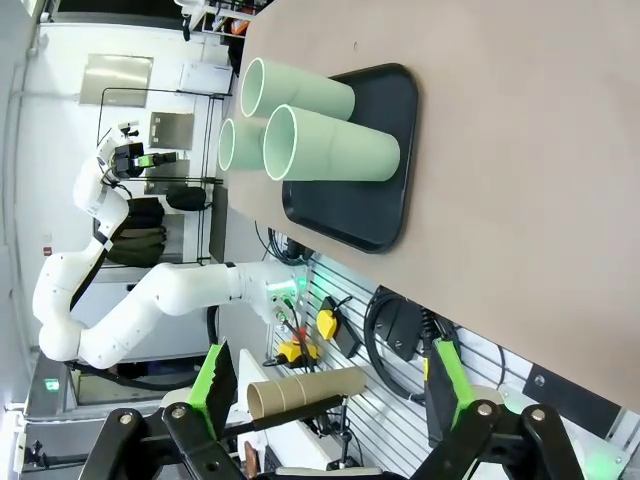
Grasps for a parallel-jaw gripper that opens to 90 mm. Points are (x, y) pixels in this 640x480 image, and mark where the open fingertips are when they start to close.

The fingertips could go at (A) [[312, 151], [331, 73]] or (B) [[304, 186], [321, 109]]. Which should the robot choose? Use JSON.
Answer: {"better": "B", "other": "slips"}

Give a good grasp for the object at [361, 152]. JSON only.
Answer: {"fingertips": [[306, 186], [321, 108]]}

